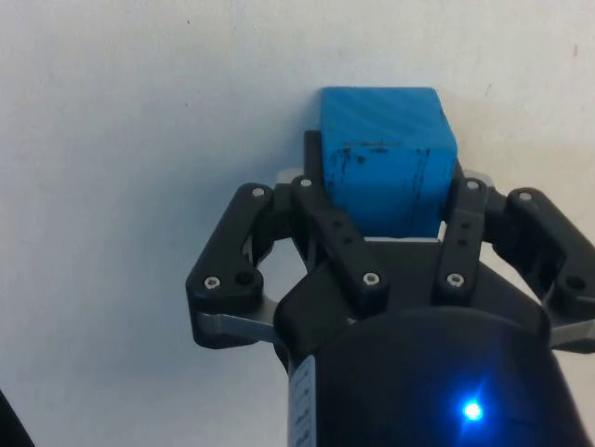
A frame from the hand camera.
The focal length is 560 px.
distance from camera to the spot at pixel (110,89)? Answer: 9.8 in
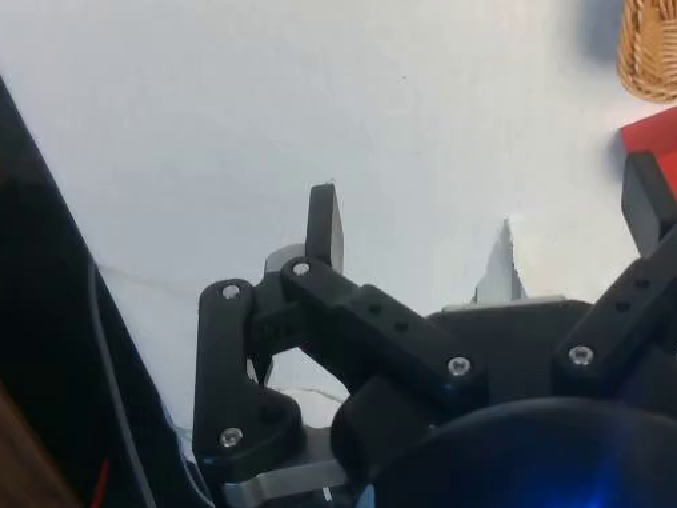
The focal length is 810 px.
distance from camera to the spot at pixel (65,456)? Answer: 51.5 in
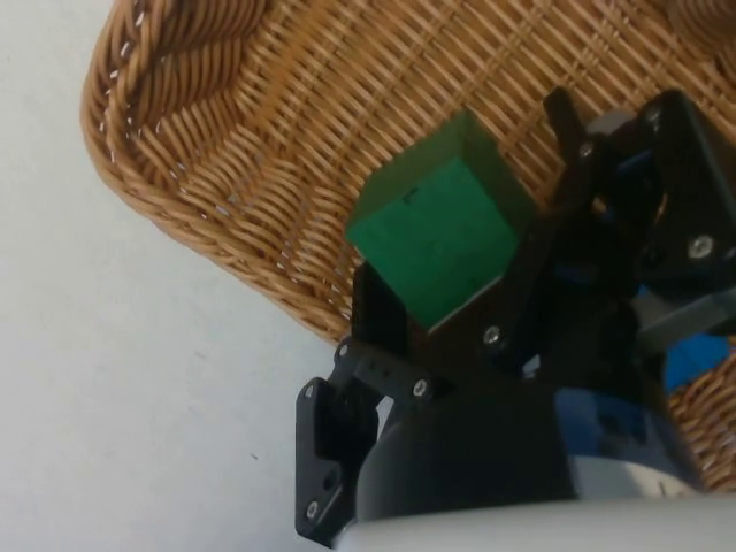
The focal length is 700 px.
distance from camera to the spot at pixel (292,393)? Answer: 14.4 in
